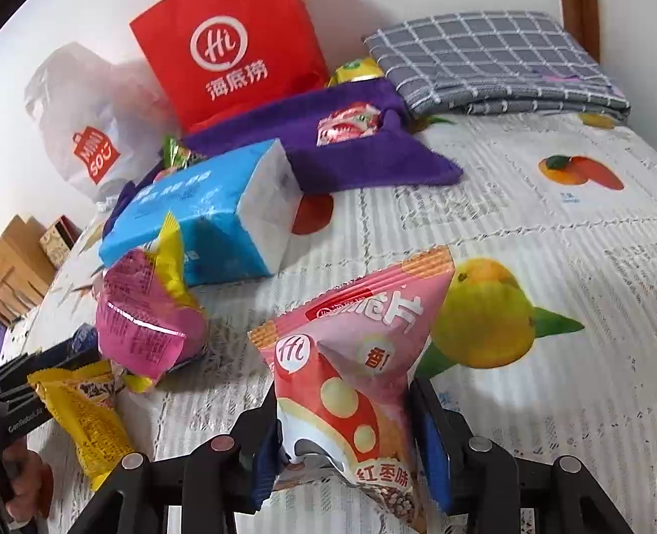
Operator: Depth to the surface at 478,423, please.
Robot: 4.0 inches
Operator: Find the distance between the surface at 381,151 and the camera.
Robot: 8.4 inches
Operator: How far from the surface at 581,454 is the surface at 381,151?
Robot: 8.5 inches
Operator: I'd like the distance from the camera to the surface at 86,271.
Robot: 13.2 inches
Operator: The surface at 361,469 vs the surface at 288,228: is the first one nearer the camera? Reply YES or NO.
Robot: YES
